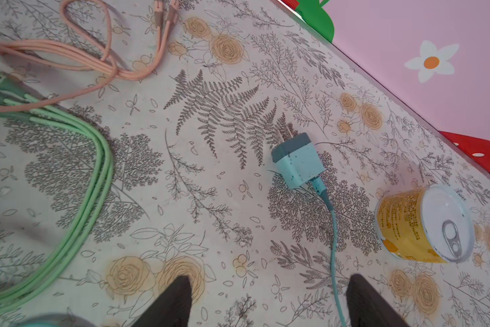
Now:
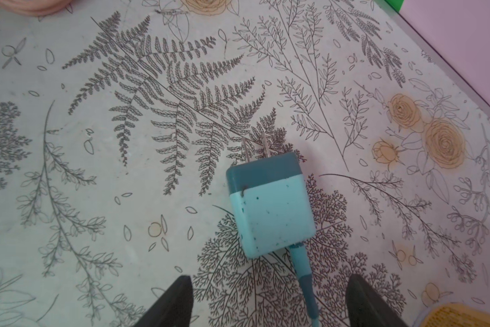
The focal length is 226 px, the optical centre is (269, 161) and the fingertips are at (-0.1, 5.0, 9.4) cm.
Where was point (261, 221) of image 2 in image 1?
[300, 167]
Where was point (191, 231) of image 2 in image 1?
[260, 185]
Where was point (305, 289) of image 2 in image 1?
[324, 198]
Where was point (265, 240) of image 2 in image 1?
[304, 175]
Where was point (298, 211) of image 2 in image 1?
[315, 160]
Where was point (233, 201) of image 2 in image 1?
[283, 162]
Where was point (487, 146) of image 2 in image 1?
[391, 114]
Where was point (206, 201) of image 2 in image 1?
[262, 168]
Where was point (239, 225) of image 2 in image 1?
[288, 174]
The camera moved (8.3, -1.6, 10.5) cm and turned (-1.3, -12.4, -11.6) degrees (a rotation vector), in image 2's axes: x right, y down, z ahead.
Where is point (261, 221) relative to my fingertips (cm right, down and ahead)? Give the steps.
In image 1: (300, 167)
Lens distortion: small
Corrected for the turn = (300, 167) rotated by (1.3, 12.4, 11.6) degrees = (350, 174)
Disparity in x = 350 - 261 = 89 px
Pixels from centre = 350 - 269 = 81 px
Depth = (focal length · move right - pixels from centre · move ahead) / disparity = (226 · 8.3 - 81 · 10.5) / 89 = (1875.8 - 850.5) / 89 = 1025.3 / 89 = 11.5 cm
Right of the camera ≈ -0.4 cm
Down from the camera ≈ 2.9 cm
From the fingertips = (right, down, depth) - fingertips = (-0.4, 2.9, 11.5) - (-0.1, 5.0, 9.4) = (-0.3, -2.1, 2.1) cm
Would the fingertips close on that exact spot? no
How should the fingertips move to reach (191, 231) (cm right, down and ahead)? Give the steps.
In image 1: (260, 185)
Lens distortion: small
Corrected for the turn = (260, 185) rotated by (1.3, 12.4, 11.6) degrees = (305, 183)
Disparity in x = 305 - 191 = 114 px
Pixels from centre = 305 - 269 = 36 px
Depth = (focal length · move right - pixels from centre · move ahead) / disparity = (226 · 8.3 - 36 · 10.5) / 114 = (1875.8 - 378) / 114 = 1497.8 / 114 = 13.1 cm
Right of the camera ≈ -4.6 cm
Down from the camera ≈ 3.9 cm
From the fingertips = (right, down, depth) - fingertips = (-4.6, 3.9, 13.1) - (-0.1, 5.0, 9.4) = (-4.5, -1.1, 3.7) cm
Would the fingertips close on that exact spot? no
